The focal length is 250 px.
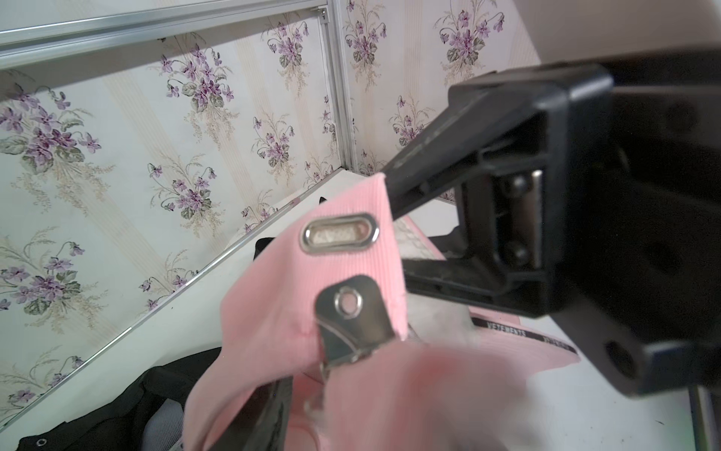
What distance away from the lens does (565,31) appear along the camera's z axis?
7.7 cm

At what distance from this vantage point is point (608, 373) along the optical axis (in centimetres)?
6.5

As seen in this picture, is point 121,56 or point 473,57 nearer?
point 121,56

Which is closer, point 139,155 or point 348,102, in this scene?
point 139,155

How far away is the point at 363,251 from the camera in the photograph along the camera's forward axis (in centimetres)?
6.6

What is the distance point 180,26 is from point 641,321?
546 millimetres

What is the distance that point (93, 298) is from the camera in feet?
1.397

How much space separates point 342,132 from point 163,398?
0.672m

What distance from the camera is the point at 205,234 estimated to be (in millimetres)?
553

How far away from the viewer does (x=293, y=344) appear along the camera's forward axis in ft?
0.210

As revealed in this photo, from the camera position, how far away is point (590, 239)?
6.7 cm

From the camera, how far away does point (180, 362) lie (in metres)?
0.360

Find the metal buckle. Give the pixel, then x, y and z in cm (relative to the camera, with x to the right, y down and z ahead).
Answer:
[353, 312], at (-0.1, 2.0, 6.0)

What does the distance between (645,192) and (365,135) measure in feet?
2.415

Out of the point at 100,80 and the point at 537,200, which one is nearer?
the point at 537,200

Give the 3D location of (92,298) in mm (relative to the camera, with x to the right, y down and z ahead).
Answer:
(-443, 119, 424)

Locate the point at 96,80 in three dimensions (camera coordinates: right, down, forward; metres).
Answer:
(-0.370, -0.189, 0.359)

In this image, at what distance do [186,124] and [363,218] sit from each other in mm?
533

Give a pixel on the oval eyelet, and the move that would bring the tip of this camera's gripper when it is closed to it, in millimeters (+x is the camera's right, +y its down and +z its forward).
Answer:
(338,233), offset (-5, -47, -24)
